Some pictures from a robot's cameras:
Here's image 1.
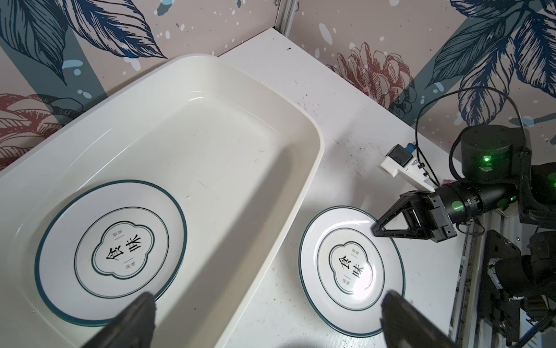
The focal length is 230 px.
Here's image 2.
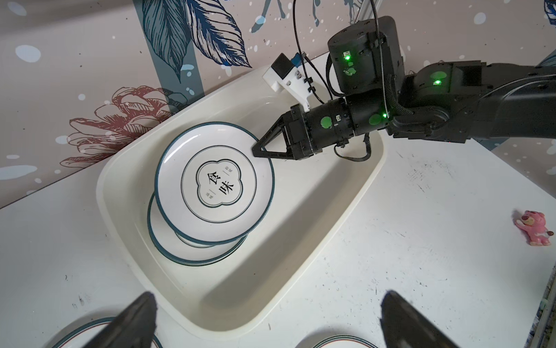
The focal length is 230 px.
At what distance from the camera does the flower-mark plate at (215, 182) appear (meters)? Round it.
0.36 m
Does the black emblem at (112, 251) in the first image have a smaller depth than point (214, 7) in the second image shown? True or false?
True
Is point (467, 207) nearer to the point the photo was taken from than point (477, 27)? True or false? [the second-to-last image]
True
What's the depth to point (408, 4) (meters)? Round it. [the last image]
0.64 m
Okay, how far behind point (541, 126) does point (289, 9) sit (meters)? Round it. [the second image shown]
0.32 m
